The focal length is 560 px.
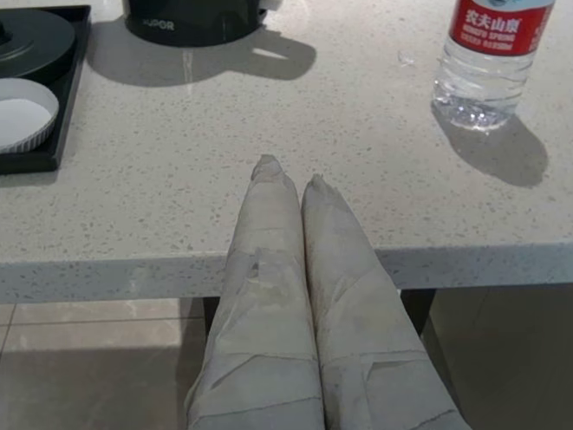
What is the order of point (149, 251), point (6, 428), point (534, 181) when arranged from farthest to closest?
point (6, 428) → point (534, 181) → point (149, 251)

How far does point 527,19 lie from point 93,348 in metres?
1.16

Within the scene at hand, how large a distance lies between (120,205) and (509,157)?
0.27 meters

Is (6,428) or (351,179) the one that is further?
(6,428)

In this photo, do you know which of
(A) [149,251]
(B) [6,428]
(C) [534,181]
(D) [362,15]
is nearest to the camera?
(A) [149,251]

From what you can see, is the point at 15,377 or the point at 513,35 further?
the point at 15,377

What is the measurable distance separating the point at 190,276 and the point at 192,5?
0.876 ft

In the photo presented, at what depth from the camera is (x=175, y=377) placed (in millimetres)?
1226

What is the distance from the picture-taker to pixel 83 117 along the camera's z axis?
1.359ft

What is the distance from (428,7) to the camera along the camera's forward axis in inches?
22.59

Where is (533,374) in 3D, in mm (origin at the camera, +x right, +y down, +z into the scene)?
(340, 222, 788)

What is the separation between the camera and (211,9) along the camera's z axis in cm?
48.8

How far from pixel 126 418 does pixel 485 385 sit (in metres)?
0.72

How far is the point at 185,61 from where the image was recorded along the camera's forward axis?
480mm

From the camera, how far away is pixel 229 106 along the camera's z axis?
0.43 m

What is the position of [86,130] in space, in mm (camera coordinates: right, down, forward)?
(-147, -62, 403)

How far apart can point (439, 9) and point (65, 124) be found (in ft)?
1.25

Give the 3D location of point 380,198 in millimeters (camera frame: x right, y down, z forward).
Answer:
(60, -10, 366)

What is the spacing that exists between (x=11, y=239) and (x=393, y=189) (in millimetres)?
240

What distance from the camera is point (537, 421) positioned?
0.78m

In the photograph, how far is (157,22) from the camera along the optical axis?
49.3cm

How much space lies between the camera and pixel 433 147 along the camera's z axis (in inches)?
16.05

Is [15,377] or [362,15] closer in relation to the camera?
[362,15]
